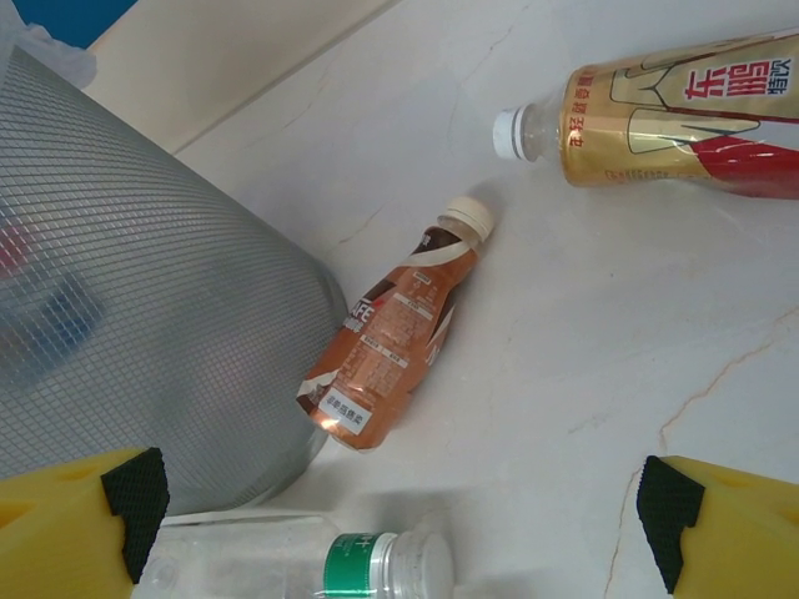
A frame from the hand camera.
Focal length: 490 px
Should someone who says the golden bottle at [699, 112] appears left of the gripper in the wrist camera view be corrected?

yes

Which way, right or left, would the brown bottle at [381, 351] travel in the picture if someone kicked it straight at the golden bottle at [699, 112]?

right

